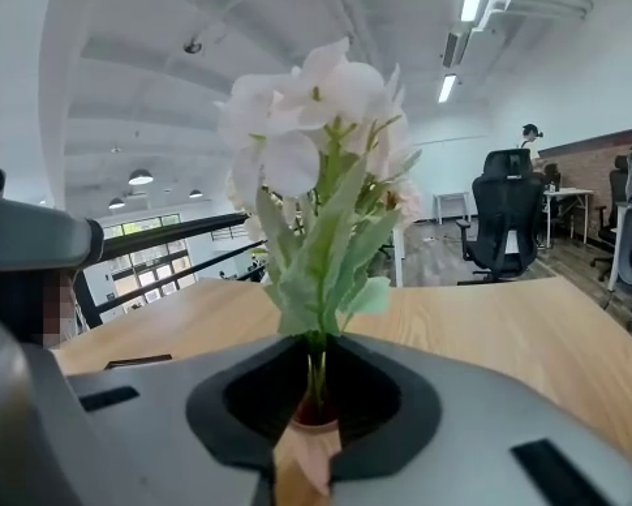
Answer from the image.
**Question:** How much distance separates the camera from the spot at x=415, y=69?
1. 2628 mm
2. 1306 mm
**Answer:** 1

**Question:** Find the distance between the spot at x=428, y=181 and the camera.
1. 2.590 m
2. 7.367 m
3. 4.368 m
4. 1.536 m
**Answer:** 3

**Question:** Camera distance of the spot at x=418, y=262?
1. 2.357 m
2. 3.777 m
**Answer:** 1

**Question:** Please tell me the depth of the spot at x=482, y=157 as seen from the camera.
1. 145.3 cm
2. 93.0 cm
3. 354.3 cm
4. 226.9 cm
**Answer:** 3

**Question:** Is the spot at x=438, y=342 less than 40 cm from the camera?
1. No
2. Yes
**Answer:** 2

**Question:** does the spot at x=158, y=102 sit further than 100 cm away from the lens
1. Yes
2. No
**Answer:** 1

